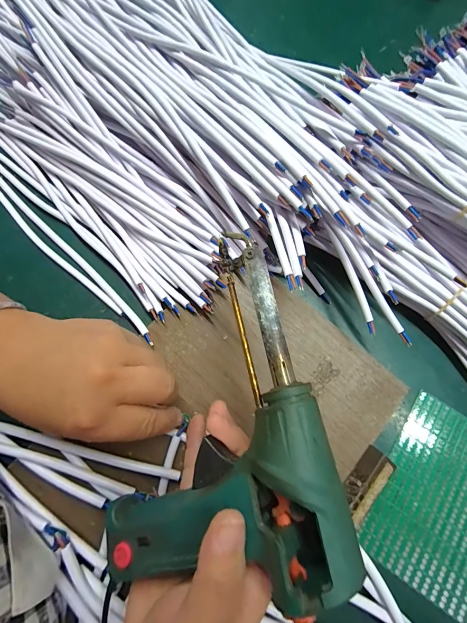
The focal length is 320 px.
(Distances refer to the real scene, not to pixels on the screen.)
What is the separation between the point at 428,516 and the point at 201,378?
0.206m

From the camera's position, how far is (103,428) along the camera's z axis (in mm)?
198

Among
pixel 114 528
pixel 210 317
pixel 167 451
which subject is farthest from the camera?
pixel 210 317

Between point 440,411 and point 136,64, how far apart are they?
41.7cm

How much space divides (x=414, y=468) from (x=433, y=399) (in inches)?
2.24

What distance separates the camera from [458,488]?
0.824 ft

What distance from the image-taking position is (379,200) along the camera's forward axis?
215 mm

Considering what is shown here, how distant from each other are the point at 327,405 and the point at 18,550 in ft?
0.690

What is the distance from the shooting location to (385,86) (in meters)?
0.226

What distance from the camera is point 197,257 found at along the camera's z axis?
273 millimetres

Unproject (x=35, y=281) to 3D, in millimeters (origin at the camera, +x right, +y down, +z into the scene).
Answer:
(-181, -30, 304)

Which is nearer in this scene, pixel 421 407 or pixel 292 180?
pixel 292 180

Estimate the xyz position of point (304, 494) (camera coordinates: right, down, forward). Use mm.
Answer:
(32, 80, 146)

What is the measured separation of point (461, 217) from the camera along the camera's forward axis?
0.218m

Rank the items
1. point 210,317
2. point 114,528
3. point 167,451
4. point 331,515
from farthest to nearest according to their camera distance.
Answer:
point 210,317
point 167,451
point 114,528
point 331,515

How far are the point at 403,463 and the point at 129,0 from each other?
0.534 m

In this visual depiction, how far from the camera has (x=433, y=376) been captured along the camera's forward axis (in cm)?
27.0

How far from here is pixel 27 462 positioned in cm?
24.4

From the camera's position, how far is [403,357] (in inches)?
10.86

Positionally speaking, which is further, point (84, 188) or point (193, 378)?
point (84, 188)

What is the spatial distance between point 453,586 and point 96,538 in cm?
26.1

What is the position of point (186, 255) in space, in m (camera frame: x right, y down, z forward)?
(-0.039, -0.050, 0.275)
